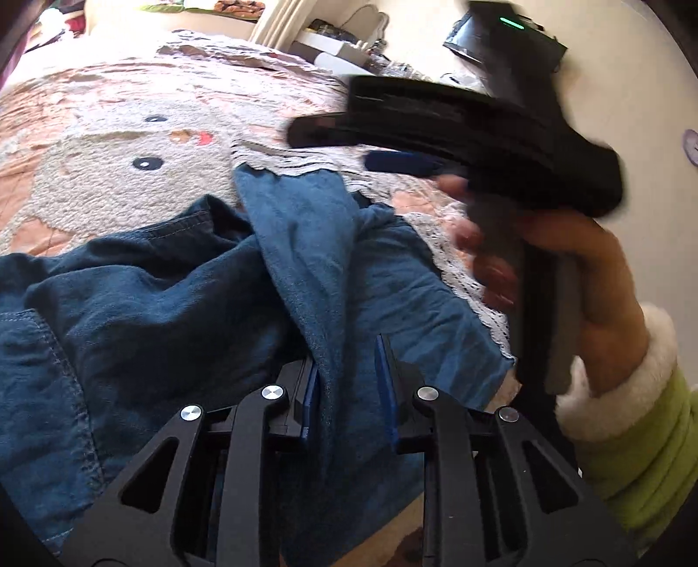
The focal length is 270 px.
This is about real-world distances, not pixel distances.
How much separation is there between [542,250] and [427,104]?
8.4cm

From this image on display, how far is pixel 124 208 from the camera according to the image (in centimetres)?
13.5

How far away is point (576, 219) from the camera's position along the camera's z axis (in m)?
0.079

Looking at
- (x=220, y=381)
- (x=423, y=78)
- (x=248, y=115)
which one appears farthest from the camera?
(x=423, y=78)

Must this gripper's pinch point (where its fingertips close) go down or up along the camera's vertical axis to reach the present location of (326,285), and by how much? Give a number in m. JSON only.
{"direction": "up", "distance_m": 0.031}

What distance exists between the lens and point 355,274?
19.1 centimetres

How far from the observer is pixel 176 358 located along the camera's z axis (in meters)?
0.077

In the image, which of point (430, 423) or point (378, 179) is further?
point (378, 179)

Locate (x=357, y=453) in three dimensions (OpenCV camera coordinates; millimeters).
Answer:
(4, 79, 102)

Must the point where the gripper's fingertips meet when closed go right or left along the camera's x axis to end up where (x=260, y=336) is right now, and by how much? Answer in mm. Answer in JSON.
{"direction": "left", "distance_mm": 37}

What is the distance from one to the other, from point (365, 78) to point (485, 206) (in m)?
0.081

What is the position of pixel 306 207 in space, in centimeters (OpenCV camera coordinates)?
(-2.9, -4.9, 18.1)

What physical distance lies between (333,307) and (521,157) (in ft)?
0.345

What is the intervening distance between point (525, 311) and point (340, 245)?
0.115m

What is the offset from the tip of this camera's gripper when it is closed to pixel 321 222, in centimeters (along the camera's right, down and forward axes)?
(-1.7, -7.1, 4.1)

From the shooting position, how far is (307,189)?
0.663ft

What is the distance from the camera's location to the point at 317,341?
10.9cm

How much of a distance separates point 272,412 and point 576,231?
132 mm

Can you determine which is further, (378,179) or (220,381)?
(378,179)

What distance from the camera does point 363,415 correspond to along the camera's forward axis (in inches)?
4.57

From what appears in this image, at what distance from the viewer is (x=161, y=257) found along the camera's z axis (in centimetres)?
10.2

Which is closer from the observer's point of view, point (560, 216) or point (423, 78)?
point (560, 216)

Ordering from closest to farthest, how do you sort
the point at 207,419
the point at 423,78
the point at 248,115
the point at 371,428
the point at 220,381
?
the point at 207,419 → the point at 220,381 → the point at 371,428 → the point at 248,115 → the point at 423,78

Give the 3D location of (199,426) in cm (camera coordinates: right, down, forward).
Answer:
(-4.1, 4.1, 5.8)

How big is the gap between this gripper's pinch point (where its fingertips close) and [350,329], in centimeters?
2.6

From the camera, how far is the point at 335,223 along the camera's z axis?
0.179 meters

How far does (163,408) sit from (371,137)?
12.3 centimetres
